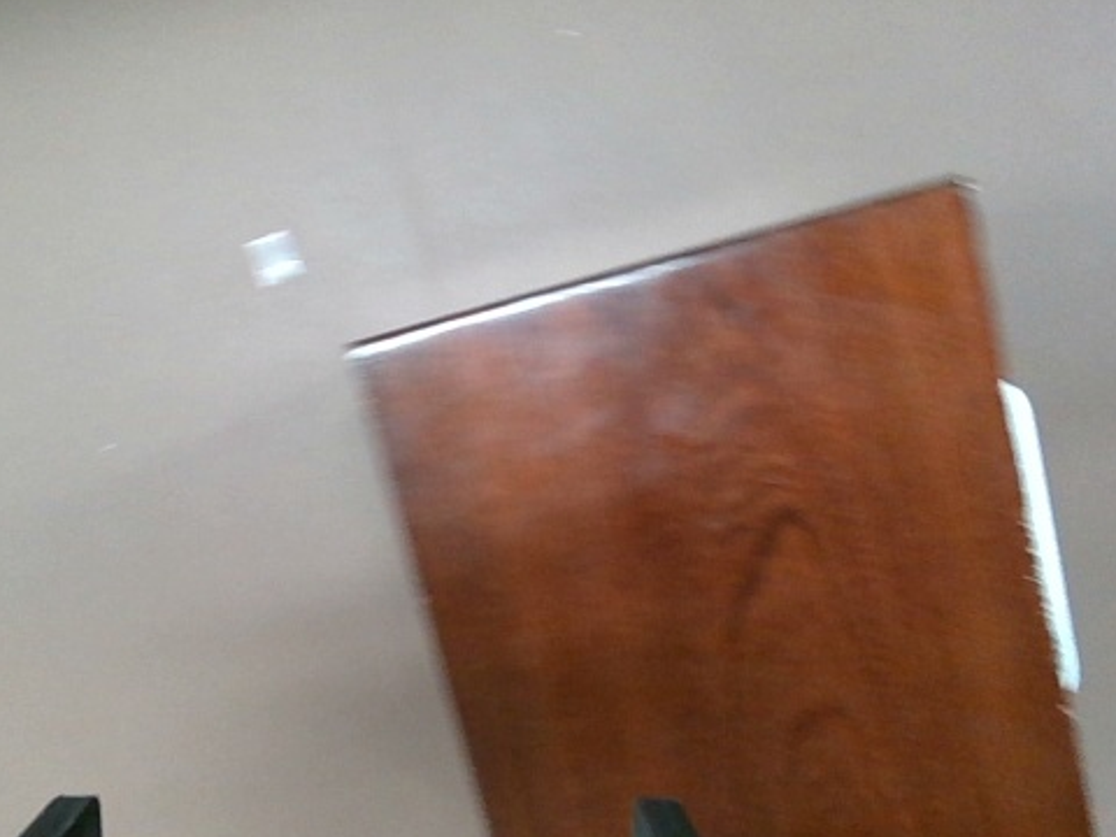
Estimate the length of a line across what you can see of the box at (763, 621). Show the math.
True span ~ 25.0 cm
Opposite edges: (453, 691), (1036, 561)
Span in the image = sqrt((1036 - 453)**2 + (691 - 561)**2) = 597 px
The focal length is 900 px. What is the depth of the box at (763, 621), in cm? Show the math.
Depth = focal length * true span / span in the image = 900 * 25.0 / 597 = 37.7 cm
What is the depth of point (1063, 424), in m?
0.567
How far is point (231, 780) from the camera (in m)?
0.616
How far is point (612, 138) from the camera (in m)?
0.555
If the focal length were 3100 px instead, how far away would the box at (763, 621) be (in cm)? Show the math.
Depth = focal length * true span / span in the image = 3100 * 25.0 / 597 = 129.8 cm
